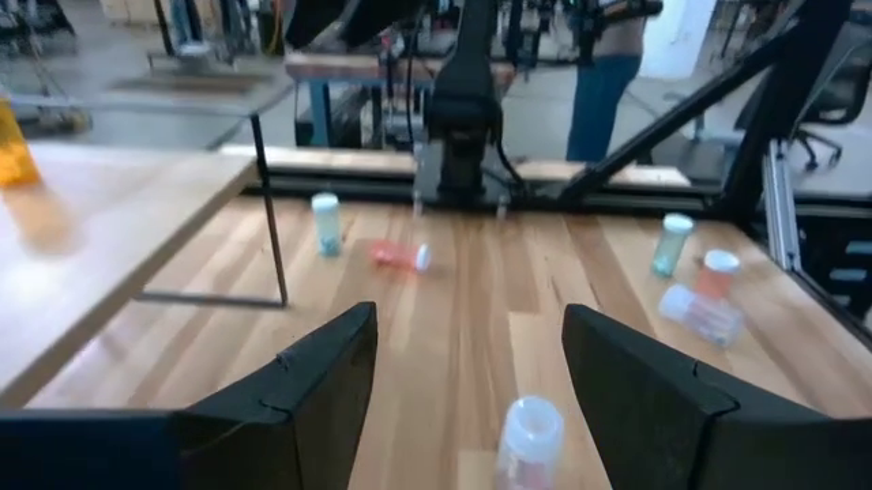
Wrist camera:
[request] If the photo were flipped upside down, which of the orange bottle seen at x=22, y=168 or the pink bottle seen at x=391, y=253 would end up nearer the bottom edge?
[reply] the orange bottle
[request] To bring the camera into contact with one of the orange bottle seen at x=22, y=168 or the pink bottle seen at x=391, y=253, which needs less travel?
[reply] the orange bottle
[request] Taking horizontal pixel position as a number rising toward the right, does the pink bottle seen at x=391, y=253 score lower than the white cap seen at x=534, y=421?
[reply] yes
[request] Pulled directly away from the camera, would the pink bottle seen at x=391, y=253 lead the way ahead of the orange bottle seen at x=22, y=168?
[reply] yes
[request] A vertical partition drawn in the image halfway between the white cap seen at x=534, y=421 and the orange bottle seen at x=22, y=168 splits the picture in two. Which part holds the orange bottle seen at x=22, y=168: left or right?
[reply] left
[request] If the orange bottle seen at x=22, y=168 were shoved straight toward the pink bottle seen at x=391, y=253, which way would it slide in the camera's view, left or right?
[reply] right
